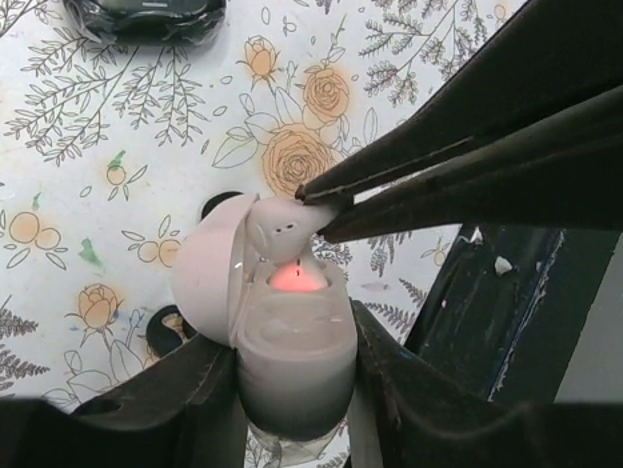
Could you estimate how far the spot at x=464, y=152 is from the camera?
a: 8.8 centimetres b: 4.5 centimetres
Answer: a
Estimate depth: the spot at x=128, y=43.
a: 10.5 centimetres b: 5.0 centimetres c: 21.9 centimetres
Answer: c
Quick check: how far is the spot at x=296, y=59 from the spot at x=340, y=282?
a: 17.1 centimetres b: 34.9 centimetres
Answer: a
So how far away from us is the spot at x=340, y=282 in this picture?
a: 13.1 centimetres b: 6.1 centimetres c: 2.8 centimetres
Answer: a
The spot at x=591, y=216 is how far from the spot at x=570, y=222?
Answer: 0.3 centimetres
